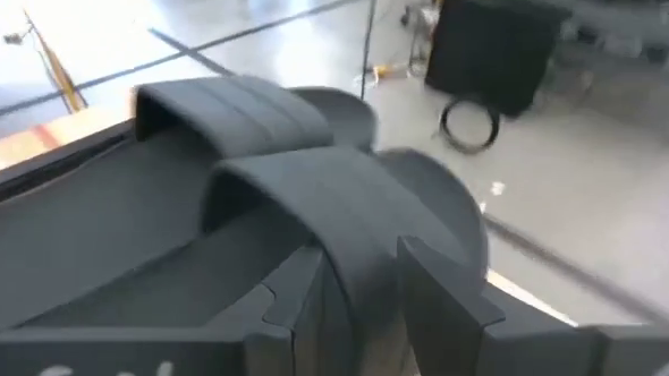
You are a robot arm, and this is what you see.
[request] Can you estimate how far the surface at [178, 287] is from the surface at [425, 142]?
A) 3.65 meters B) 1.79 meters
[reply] B) 1.79 meters
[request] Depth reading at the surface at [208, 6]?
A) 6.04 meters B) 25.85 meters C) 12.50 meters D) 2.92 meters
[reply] D) 2.92 meters
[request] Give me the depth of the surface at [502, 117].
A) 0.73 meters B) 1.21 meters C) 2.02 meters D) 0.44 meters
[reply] C) 2.02 meters
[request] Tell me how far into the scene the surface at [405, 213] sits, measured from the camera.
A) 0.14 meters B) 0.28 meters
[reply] A) 0.14 meters
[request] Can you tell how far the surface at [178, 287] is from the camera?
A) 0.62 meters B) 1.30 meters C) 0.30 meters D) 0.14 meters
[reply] D) 0.14 meters
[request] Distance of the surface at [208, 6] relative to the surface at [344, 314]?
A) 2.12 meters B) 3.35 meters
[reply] B) 3.35 meters
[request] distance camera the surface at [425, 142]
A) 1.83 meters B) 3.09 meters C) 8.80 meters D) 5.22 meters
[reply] A) 1.83 meters
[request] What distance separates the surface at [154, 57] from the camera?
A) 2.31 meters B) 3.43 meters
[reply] A) 2.31 meters
